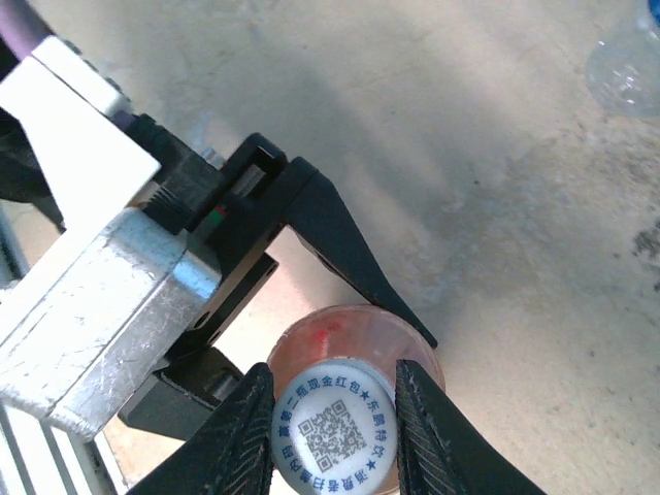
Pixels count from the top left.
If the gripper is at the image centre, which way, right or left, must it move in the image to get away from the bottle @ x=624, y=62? left
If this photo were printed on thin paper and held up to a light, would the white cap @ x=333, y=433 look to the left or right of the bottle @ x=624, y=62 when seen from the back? right
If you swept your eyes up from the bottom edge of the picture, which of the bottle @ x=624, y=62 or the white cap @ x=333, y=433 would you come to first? the white cap
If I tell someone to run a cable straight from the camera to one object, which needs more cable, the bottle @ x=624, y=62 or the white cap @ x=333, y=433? the bottle
